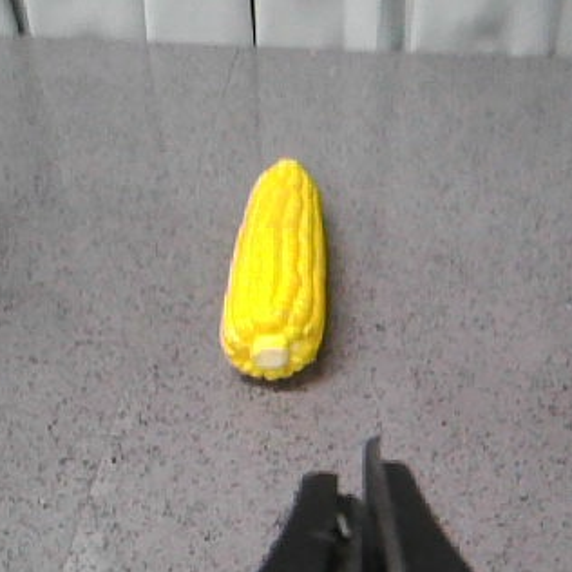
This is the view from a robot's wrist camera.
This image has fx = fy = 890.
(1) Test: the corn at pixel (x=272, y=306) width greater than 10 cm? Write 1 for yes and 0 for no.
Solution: 0
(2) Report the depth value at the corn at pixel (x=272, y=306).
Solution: approx. 41.5 cm
